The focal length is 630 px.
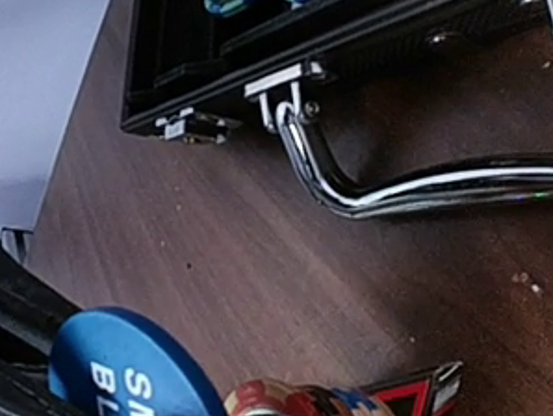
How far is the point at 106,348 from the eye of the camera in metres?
0.10

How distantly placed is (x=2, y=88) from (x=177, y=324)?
29.3 centimetres

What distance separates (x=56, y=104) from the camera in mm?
481

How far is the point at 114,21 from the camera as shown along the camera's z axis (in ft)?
1.22

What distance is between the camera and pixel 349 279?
18.6 cm

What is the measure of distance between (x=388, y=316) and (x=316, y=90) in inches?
2.79

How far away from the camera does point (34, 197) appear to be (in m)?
0.53

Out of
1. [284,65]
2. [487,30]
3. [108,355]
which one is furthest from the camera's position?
[284,65]

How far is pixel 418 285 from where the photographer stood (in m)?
0.17

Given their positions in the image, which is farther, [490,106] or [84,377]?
[490,106]

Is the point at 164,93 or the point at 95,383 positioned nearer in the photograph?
the point at 95,383

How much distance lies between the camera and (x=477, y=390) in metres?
0.14

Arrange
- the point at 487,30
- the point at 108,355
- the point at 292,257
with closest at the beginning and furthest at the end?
the point at 108,355 → the point at 487,30 → the point at 292,257

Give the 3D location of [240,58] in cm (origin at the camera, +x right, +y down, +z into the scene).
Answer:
(-1.0, -4.4, 18.0)

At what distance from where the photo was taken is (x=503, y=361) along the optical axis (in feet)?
0.46

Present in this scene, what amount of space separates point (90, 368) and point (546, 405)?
0.321ft

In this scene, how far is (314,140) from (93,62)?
0.26m

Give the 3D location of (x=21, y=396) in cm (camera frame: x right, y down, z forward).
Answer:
(-4.4, 3.4, 10.2)

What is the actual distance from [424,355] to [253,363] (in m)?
0.07

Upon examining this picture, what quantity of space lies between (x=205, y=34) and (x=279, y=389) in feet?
0.53

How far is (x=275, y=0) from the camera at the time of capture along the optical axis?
0.19 meters

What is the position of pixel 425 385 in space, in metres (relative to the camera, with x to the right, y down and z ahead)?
(0.036, 0.043, 0.146)
